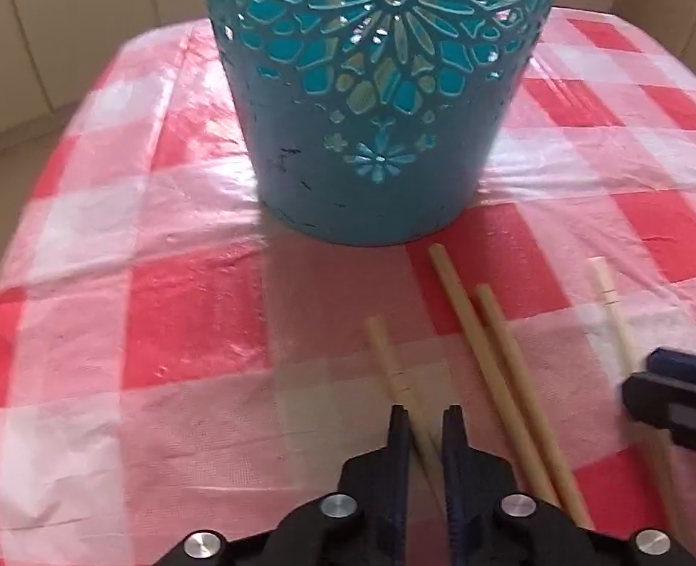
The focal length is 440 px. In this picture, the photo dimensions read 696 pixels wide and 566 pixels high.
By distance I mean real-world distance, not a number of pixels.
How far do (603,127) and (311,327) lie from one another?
211 millimetres

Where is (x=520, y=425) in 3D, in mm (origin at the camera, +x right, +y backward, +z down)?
(53, -124, 44)

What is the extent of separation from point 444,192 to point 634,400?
10.0 cm

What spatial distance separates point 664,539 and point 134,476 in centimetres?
14.1

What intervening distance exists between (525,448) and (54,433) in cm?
15.9

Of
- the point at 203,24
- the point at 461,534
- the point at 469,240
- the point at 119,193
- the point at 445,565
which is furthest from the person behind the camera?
the point at 203,24

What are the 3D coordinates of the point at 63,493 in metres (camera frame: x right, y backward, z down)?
(-0.098, -0.112, 0.066)

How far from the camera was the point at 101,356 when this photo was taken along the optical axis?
0.14m

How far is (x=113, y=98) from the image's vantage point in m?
0.25

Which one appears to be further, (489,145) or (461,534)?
(489,145)

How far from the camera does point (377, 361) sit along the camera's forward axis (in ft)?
0.47

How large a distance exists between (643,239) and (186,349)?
0.654 ft

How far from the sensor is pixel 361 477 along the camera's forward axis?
0.09 metres

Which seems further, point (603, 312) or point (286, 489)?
point (603, 312)

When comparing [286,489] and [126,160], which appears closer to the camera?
[286,489]

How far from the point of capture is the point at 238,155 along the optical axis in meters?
0.21

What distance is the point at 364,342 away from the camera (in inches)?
5.76

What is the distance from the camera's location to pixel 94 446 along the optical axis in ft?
0.40

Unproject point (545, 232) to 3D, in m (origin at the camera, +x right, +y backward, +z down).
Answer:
(0.084, -0.174, -0.023)

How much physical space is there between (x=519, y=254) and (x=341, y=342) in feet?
0.26

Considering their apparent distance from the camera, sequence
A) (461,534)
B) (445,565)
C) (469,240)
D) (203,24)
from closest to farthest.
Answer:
1. (461,534)
2. (445,565)
3. (469,240)
4. (203,24)

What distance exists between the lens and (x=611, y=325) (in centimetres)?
14.6

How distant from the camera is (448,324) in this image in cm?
14.9
